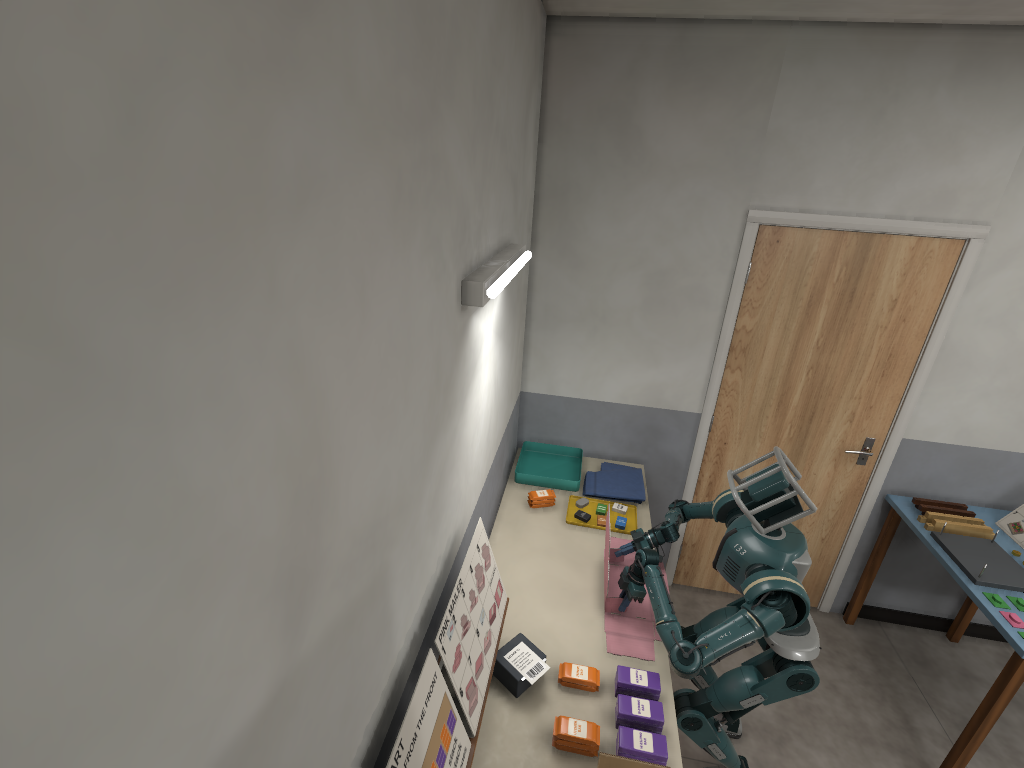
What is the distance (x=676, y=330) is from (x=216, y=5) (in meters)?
2.18

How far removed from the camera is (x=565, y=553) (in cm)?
196.2

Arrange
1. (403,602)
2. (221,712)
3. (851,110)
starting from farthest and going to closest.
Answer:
(851,110)
(403,602)
(221,712)

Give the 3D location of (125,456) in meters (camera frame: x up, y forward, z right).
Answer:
(-0.049, 0.340, -0.263)

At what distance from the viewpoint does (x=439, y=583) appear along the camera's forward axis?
1.30 meters

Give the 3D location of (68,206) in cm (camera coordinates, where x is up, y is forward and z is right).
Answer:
(10.1, 28.5, -25.2)

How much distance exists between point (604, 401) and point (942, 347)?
4.774 feet

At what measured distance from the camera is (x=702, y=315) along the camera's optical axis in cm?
227.6

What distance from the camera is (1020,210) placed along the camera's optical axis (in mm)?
1923

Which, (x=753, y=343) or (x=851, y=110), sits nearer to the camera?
(x=851, y=110)

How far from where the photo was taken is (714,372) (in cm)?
235.7

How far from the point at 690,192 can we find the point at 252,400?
2.07 m

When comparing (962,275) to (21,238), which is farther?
(962,275)

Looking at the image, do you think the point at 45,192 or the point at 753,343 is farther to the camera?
the point at 753,343

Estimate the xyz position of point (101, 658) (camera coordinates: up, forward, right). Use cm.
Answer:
(-18.7, 34.1, -27.9)

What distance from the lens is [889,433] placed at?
2341 millimetres

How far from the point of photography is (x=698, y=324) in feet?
7.53

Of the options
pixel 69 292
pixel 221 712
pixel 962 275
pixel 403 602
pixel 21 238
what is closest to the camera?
pixel 21 238

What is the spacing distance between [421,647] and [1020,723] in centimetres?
284.9

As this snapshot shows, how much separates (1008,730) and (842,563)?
2.801 feet

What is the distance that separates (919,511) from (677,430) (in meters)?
1.13

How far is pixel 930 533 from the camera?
2176mm

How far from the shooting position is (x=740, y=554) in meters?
1.59
